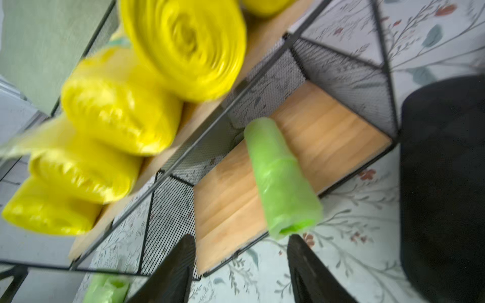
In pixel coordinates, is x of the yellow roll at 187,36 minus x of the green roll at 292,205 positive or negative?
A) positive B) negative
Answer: B
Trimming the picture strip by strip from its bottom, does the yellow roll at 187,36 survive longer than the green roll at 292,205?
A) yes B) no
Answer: A
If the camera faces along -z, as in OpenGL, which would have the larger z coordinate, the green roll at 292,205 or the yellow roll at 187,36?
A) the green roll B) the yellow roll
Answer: B
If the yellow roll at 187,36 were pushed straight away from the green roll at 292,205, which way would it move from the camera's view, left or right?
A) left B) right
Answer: A
